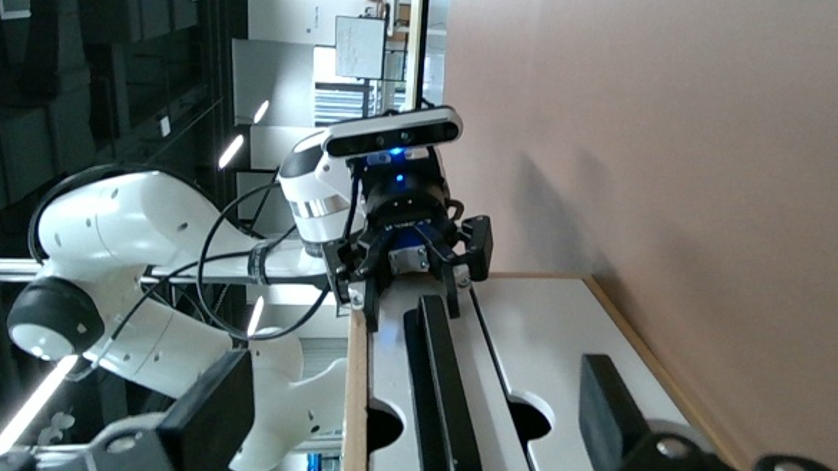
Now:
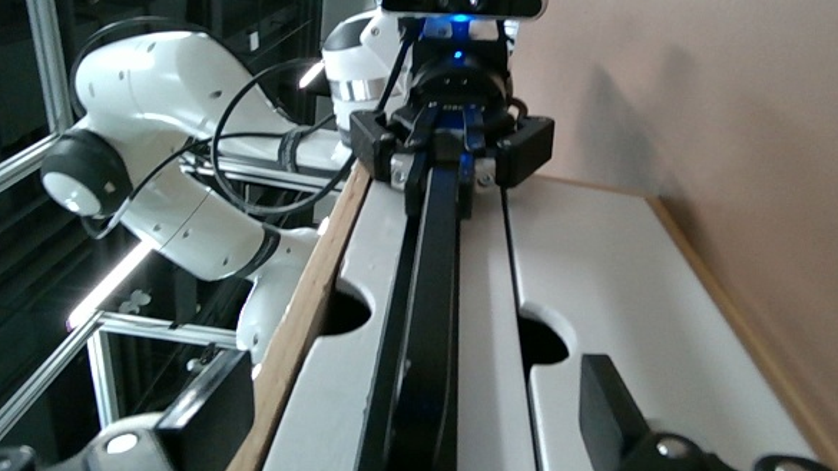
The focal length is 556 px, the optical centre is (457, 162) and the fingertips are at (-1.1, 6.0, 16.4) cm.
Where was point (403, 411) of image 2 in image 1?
out of view
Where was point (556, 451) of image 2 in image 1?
out of view
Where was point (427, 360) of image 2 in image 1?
[466, 454]
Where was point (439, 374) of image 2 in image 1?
[476, 463]
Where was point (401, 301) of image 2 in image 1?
[428, 409]
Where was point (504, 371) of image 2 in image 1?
[508, 450]
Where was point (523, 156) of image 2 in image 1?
[486, 255]
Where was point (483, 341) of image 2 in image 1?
[487, 428]
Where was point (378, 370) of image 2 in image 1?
[424, 467]
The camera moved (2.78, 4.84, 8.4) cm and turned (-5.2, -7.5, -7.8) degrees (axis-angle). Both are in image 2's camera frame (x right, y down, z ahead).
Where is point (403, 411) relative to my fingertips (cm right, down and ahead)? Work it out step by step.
Same point in image 1: out of view, so can't triangulate
Depth ≈ 14.7 cm
Right of the camera = (x - centre x) × depth / focal length = (403 - 457) × 14.7 / 556 = -1.4 cm
Down from the camera = (y - centre y) × depth / focal length = (411 - 162) × 14.7 / 556 = 6.6 cm
Offset = (right, down, depth) - fingertips = (-1.4, 6.6, 14.7) - (-1.1, 6.0, 16.4) = (-0.3, 0.6, -1.7) cm
Is that point where the fingertips would close? yes
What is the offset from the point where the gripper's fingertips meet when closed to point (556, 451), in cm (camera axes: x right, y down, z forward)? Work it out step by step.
Same point in image 1: out of view, so can't triangulate
Depth ≈ 16.8 cm
Right of the camera = (x - centre x) × depth / focal length = (556 - 457) × 16.8 / 556 = 3.0 cm
Down from the camera = (y - centre y) × depth / focal length = (451 - 162) × 16.8 / 556 = 8.7 cm
Offset = (right, down, depth) - fingertips = (3.0, 8.7, 16.8) - (-1.1, 6.0, 16.4) = (4.1, 2.7, 0.4) cm
Is that point where the fingertips would close? no
